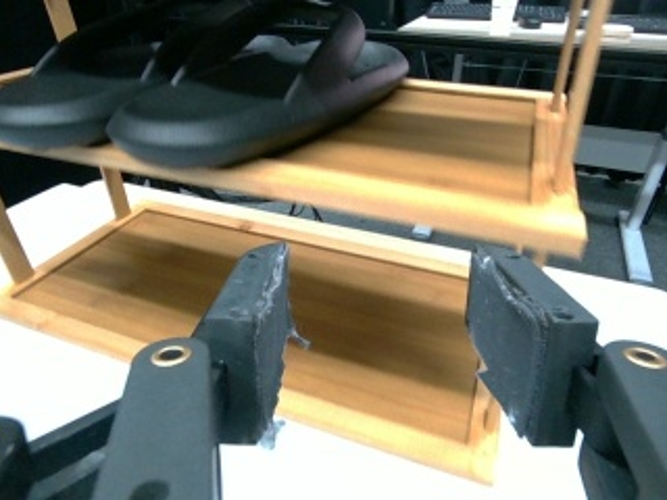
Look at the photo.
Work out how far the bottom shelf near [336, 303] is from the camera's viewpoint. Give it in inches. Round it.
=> 17 inches.
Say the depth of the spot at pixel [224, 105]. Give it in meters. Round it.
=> 0.23 meters.
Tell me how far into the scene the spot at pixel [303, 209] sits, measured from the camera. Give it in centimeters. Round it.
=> 191 centimeters.
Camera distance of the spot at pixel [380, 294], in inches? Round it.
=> 17 inches.
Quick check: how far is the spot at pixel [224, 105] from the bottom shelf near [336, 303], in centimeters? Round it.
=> 24 centimeters.
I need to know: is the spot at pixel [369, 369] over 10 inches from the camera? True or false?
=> True.
